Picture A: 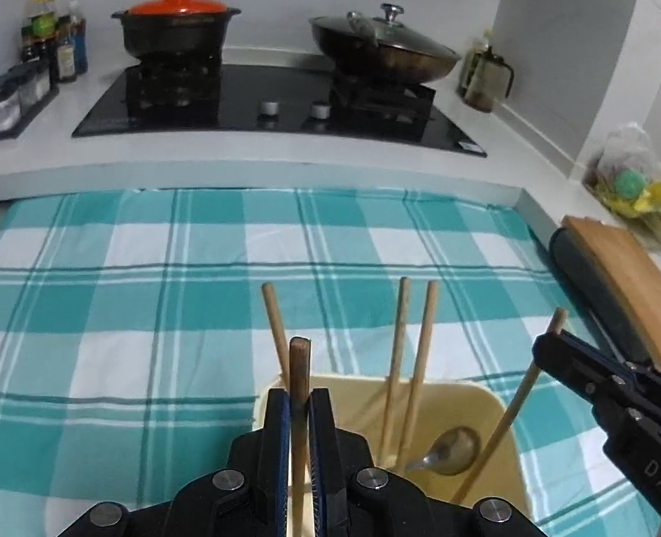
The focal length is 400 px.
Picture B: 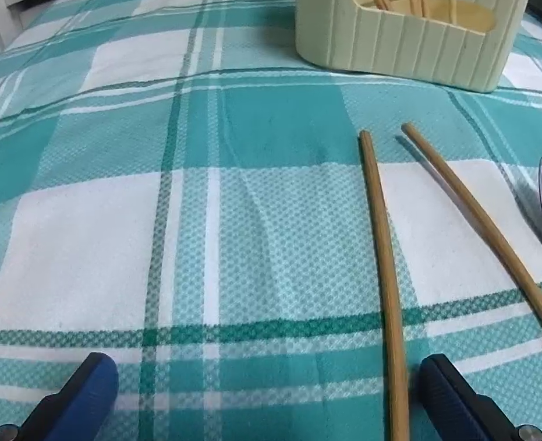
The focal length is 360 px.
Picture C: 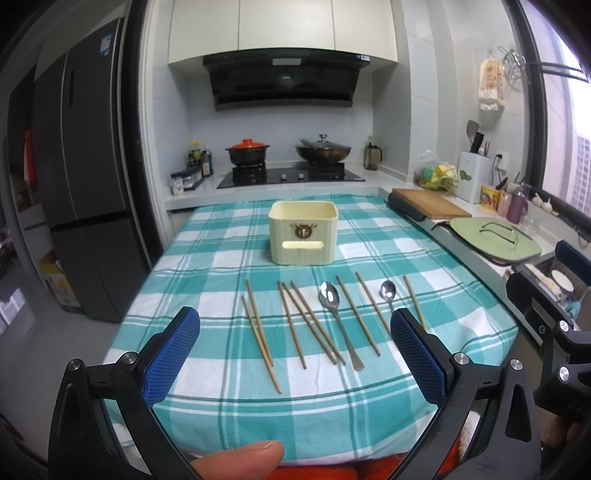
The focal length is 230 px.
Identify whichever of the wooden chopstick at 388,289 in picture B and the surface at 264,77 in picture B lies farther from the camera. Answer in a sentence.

The surface at 264,77 in picture B is further away.

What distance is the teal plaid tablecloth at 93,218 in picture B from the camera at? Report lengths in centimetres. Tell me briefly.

About 14.3 centimeters from the camera.

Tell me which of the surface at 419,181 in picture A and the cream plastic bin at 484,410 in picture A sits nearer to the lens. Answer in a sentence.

The cream plastic bin at 484,410 in picture A is closest.

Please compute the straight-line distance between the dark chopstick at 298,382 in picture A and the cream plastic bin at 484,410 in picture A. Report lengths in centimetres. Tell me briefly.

Approximately 17.2 centimeters.

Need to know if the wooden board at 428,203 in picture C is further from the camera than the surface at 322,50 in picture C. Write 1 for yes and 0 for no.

0

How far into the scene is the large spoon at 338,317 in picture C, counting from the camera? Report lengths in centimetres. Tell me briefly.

Estimated at 39.6 centimeters.

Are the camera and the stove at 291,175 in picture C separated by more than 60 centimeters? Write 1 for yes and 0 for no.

1

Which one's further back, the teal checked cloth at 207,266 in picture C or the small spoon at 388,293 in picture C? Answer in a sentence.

It would be the teal checked cloth.

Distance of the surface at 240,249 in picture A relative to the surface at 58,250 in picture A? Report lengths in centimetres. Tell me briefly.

Just about 23.3 centimeters.

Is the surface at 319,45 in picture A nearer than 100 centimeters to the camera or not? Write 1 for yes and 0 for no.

1

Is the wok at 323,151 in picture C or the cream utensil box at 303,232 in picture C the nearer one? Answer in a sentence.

The cream utensil box is nearer.

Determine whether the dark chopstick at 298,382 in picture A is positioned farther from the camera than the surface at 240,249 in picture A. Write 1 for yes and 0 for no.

0

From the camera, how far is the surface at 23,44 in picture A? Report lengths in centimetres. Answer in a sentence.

The camera is 57.3 centimeters from the surface at 23,44 in picture A.

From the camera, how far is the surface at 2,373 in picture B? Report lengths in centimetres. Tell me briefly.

9.8 centimeters from the camera.

